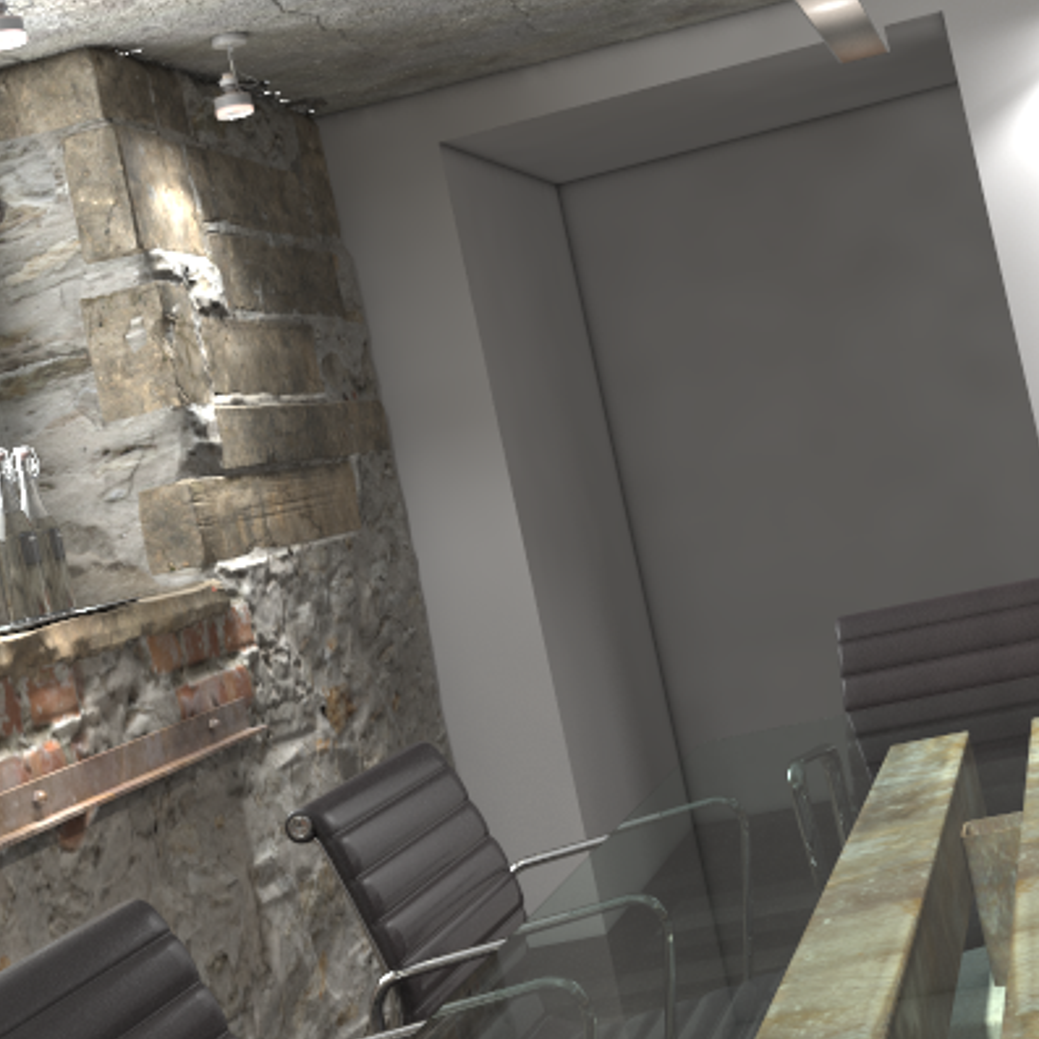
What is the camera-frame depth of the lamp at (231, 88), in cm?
471.7
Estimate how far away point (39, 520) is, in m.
3.92
